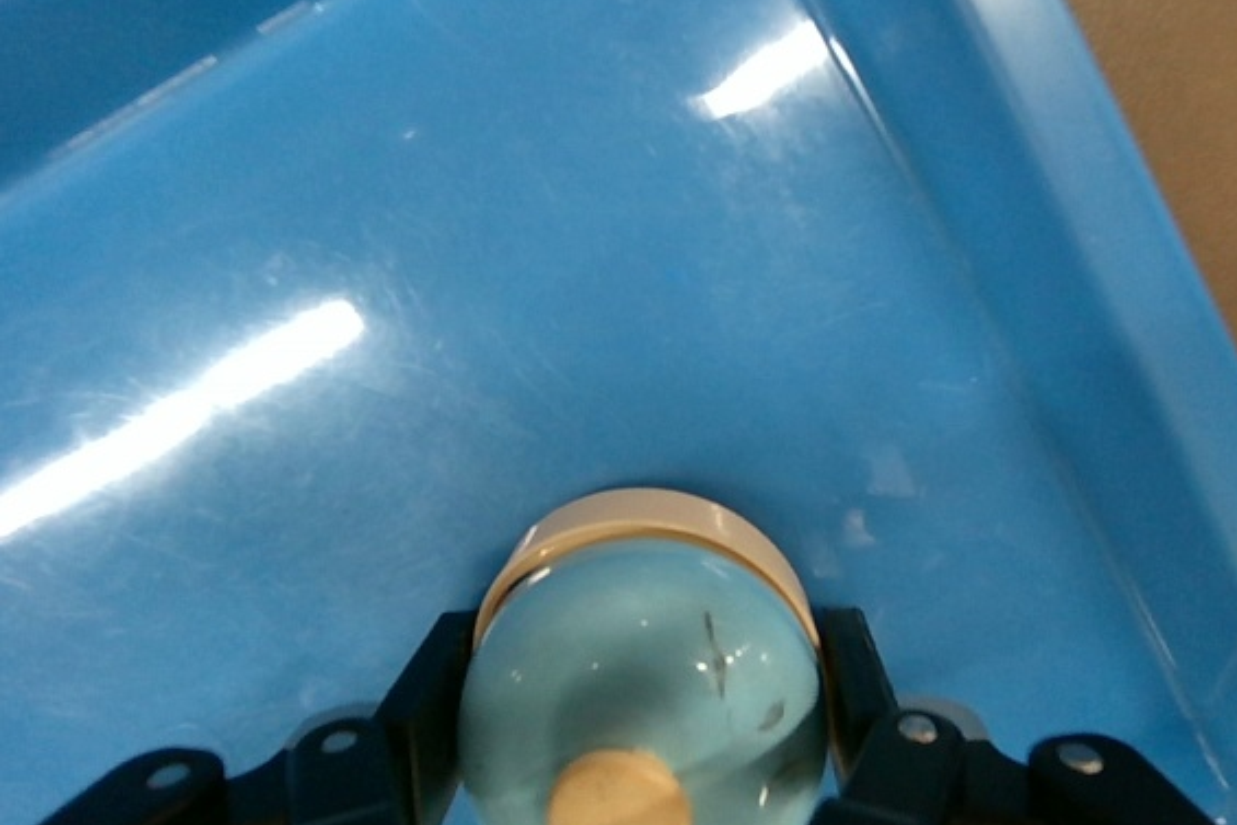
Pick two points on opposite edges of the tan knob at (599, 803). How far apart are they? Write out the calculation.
Actual size ≈ 1.8 cm
Endpoints: (550, 803), (688, 803)
Size in the image = 688 − 550 = 138 px
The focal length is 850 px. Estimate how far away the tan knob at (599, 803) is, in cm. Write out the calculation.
Depth = focal length × actual size ÷ size in the image = 850 × 1.8 ÷ 138 = 11.1 cm
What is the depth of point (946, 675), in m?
0.159
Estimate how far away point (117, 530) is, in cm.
15.7
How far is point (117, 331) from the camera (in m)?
0.153
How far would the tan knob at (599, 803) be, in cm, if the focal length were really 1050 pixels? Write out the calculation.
Depth = focal length × actual size ÷ size in the image = 1050 × 1.8 ÷ 138 = 13.7 cm
